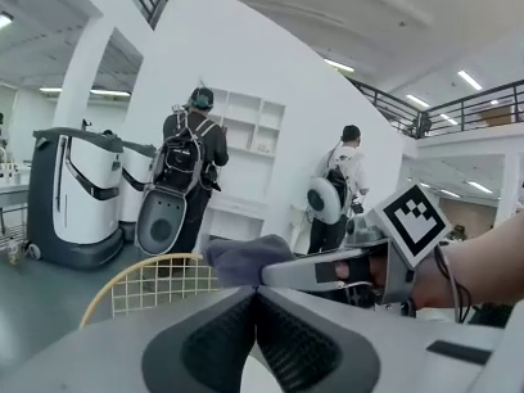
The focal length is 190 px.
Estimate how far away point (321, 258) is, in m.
0.177
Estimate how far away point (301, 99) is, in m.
2.222
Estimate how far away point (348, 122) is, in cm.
227.8
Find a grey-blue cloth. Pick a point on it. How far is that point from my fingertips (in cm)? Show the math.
Where the fingertips would meet: pixel (265, 279), depth ~ 11.0 cm
Grey-blue cloth: pixel (236, 261), depth ~ 19.9 cm
Ahead = object depth - fingertip depth = 19.9 - 11.0 = 8.9 cm
Right of the fingertips ~ -2.4 cm
Down from the fingertips ~ 2.2 cm
Total distance = sqrt(ahead**2 + right**2 + down**2) = sqrt(8.9**2 + (-2.4)**2 + 2.2**2) = 9.5 cm
